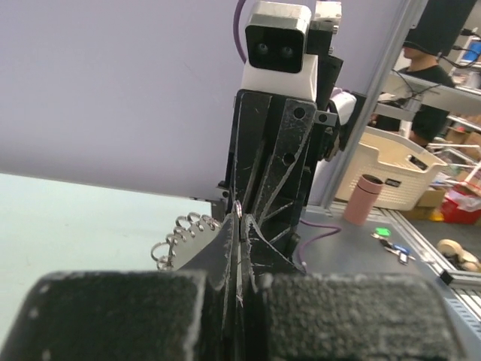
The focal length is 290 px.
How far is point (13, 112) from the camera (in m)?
0.667
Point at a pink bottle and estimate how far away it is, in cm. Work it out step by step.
Position in the image: (368, 188)
Edges: (351, 222), (374, 177)
Span in pixels = √((374 − 351)² + (222 − 177)²) = 51 px
Actual span ≈ 14.1 cm
Distance from the camera = focal length × actual span ÷ span in pixels = 290 × 14.1 ÷ 51 = 80.2 cm
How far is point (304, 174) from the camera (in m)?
0.236
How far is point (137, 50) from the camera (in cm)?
64.1
